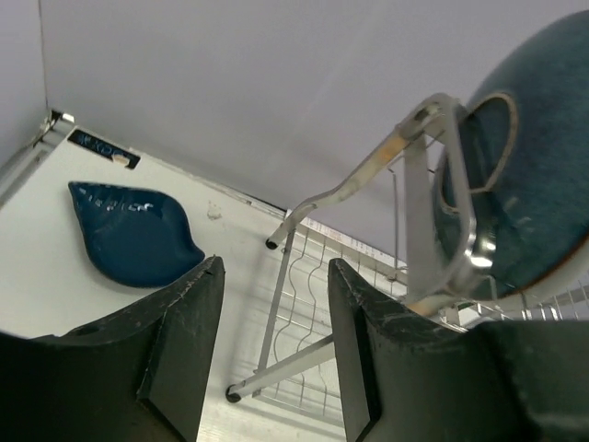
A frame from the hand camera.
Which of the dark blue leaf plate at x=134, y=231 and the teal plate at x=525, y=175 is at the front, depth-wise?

the teal plate

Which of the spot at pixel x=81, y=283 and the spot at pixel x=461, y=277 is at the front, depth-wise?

the spot at pixel x=461, y=277

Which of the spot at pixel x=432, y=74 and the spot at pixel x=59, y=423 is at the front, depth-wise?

the spot at pixel x=59, y=423

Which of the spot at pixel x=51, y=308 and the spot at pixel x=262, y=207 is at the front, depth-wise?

the spot at pixel x=51, y=308

